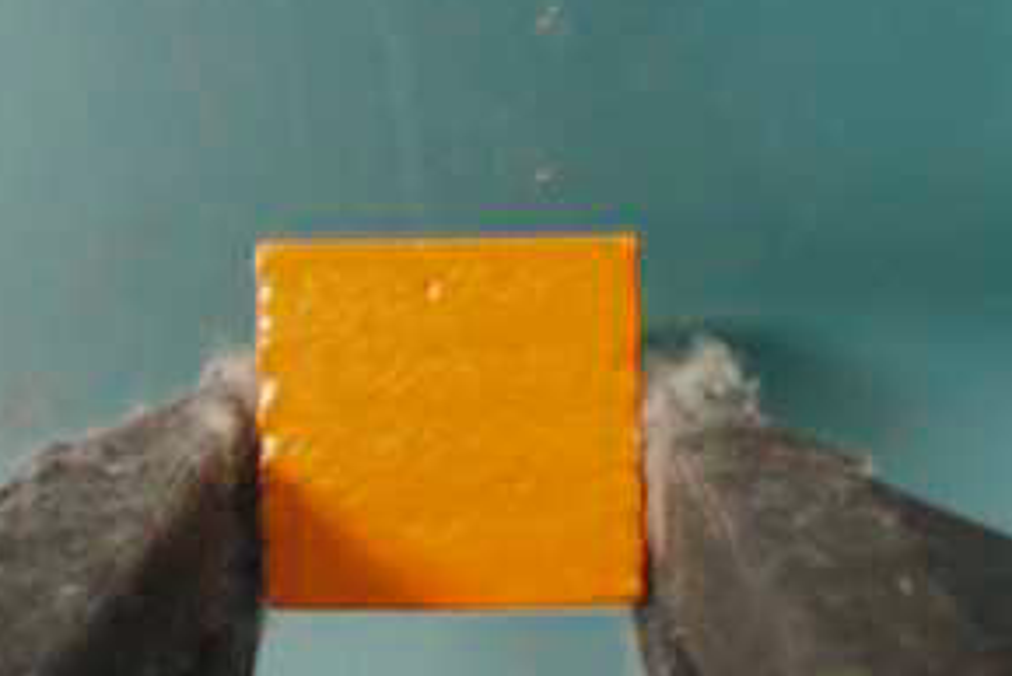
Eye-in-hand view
Would the block near 453,383 go between two walls 6.2 cm apart? Reply YES or NO. Answer: YES
